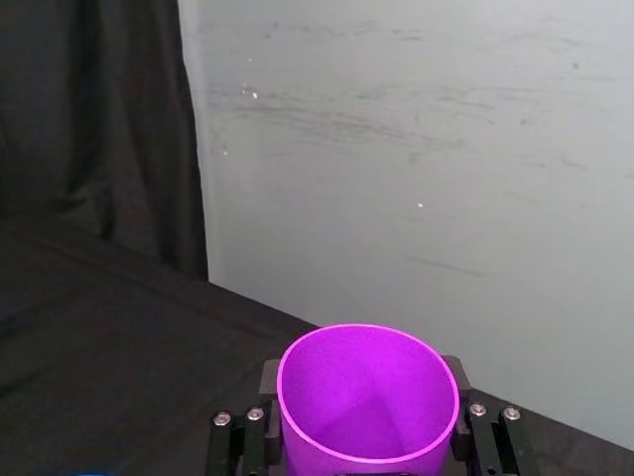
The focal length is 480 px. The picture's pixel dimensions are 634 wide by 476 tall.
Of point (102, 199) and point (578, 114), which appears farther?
point (102, 199)

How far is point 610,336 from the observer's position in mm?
598

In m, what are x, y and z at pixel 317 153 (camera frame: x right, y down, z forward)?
(0.001, -0.139, 0.780)

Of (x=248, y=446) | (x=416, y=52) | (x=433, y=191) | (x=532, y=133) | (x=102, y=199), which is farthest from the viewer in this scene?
(x=102, y=199)

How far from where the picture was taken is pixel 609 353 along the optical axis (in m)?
0.605

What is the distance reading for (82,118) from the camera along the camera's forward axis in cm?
81.0

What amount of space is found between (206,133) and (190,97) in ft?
0.244

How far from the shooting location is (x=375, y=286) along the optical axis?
79.7cm

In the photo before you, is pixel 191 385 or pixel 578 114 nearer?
pixel 191 385

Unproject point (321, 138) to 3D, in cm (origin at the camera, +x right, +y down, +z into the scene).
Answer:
(0.7, -16.0, 76.7)

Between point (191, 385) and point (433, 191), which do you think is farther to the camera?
point (433, 191)

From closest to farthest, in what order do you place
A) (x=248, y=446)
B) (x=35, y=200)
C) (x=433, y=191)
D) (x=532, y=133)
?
1. (x=248, y=446)
2. (x=532, y=133)
3. (x=433, y=191)
4. (x=35, y=200)

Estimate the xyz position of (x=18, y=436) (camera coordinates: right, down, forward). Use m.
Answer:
(-0.224, 0.149, 0.364)

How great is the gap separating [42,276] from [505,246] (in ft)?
1.967

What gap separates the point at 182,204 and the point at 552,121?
65.4 cm

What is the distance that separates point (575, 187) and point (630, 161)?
0.065m

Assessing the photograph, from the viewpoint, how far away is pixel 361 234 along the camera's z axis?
2.558 feet

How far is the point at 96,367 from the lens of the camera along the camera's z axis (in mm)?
438

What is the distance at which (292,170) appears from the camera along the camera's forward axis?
82.2cm

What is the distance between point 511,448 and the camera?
14.3 centimetres

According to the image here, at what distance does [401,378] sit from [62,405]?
0.331 metres

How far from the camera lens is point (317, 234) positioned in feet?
2.737

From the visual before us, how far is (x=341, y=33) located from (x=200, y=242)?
0.495 meters
